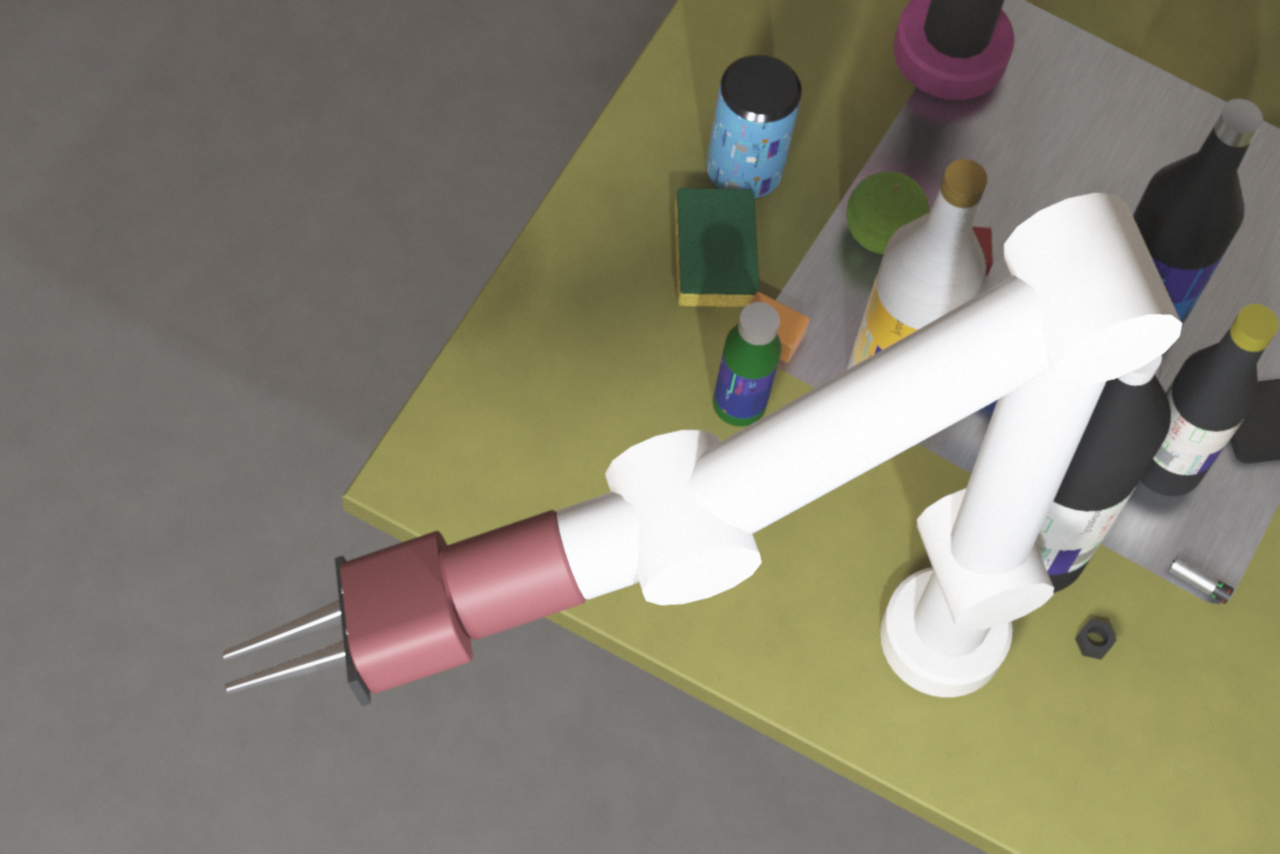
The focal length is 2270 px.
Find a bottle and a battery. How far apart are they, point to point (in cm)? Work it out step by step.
Bottle: at (748, 366), depth ≈ 173.2 cm
Battery: at (1201, 579), depth ≈ 177.3 cm
Offset across the image ≈ 39.2 cm
Depth offset = 177.3 - 173.2 = 4.1 cm
Total distance = √(offset across the image² + depth offset²) = √(39.2² + 4.1²) = 39.4 cm
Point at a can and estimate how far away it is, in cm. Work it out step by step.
Position in the image: (753, 124)
Edges: (737, 188), (768, 56)
Apparent span = √((768 - 737)² + (188 - 56)²) = 136 px
Physical span ≈ 11.7 cm
Distance from the camera = focal length · physical span / apparent span = 2270 · 11.7 / 136 = 195.3 cm
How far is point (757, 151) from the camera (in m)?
1.848
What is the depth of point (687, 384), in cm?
183.3
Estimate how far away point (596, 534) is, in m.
1.339
